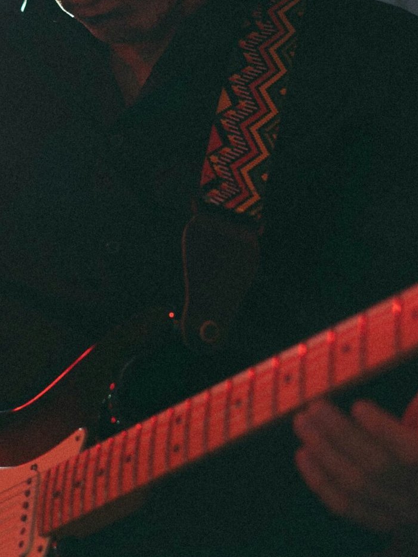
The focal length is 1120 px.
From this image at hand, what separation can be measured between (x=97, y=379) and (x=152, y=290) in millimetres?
189

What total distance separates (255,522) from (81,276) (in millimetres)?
374

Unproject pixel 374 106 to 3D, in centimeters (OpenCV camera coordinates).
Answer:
(19, -20, 131)

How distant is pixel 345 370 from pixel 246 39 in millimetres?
604

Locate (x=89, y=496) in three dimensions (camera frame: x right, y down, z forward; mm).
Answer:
(-118, 215, 1108)

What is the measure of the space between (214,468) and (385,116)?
454mm

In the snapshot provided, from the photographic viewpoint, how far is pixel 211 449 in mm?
995

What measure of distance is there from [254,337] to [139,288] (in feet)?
0.55

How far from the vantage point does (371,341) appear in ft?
2.92

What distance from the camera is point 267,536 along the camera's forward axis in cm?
119

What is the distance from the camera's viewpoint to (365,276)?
127 centimetres

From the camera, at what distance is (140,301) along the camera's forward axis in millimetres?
1334

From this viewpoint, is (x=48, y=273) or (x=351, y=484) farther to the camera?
(x=48, y=273)

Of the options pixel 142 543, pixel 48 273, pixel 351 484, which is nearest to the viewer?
pixel 351 484

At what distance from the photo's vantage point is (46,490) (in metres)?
1.18

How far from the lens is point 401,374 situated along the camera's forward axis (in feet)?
4.08

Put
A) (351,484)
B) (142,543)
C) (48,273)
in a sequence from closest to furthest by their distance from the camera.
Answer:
(351,484), (142,543), (48,273)

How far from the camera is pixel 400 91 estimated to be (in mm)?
1313

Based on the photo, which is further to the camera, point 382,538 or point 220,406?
point 382,538

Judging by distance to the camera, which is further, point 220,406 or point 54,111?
point 54,111

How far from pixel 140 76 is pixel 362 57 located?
30cm

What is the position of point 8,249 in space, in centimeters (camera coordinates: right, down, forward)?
(-26, -4, 143)

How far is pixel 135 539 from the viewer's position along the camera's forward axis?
118 centimetres
